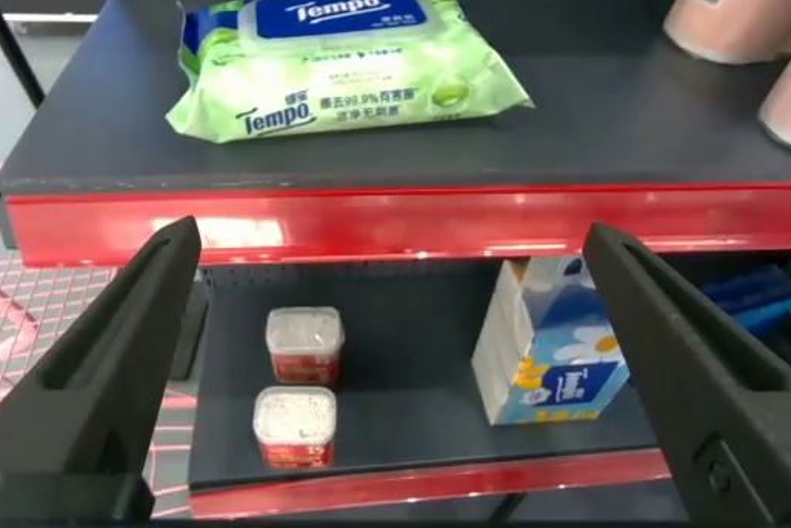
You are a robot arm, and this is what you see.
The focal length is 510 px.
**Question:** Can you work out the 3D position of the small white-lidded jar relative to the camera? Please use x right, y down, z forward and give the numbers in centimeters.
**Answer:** (-7.3, 16.5, 54.0)

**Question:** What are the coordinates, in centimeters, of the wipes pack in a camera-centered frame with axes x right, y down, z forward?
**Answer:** (-0.2, -10.8, 27.3)

